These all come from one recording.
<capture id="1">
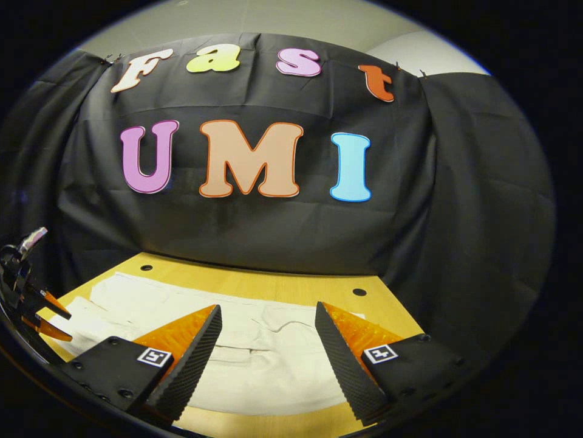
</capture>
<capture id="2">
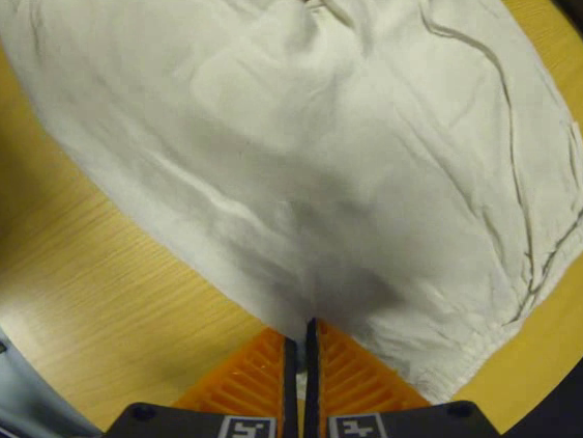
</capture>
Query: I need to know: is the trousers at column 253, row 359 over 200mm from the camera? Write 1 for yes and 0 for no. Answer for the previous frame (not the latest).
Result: 1
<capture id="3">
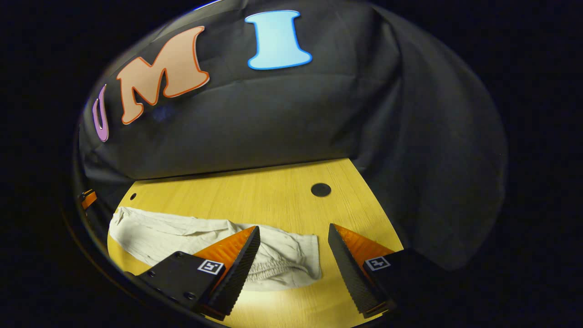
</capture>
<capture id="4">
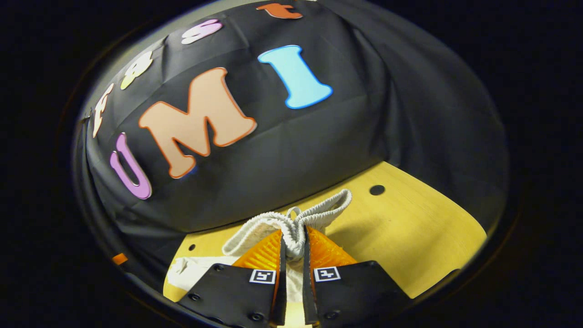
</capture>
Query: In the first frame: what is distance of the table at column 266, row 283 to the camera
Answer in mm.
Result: 673mm
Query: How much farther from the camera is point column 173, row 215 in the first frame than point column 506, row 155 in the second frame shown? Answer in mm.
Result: 432mm
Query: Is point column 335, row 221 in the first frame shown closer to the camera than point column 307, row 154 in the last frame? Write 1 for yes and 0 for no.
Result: 0
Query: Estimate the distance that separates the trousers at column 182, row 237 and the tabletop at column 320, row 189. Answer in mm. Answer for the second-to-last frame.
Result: 394mm
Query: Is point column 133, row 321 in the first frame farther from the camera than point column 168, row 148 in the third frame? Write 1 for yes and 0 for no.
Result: 0
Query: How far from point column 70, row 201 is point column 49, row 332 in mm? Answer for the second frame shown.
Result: 107mm
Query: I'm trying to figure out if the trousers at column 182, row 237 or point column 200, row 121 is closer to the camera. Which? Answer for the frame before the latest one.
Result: the trousers at column 182, row 237
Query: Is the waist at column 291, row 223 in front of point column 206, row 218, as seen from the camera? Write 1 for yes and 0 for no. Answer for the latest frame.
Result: 1
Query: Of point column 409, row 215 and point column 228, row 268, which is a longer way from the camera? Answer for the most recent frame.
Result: point column 409, row 215
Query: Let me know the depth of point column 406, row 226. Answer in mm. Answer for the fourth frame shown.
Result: 249mm
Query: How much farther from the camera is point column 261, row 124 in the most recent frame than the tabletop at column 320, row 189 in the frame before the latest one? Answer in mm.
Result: 62mm
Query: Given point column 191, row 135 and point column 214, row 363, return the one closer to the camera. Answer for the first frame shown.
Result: point column 214, row 363
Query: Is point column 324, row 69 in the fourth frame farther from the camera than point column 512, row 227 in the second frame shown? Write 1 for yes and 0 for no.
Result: 1
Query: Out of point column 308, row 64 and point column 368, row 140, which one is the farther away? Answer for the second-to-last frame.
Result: point column 368, row 140
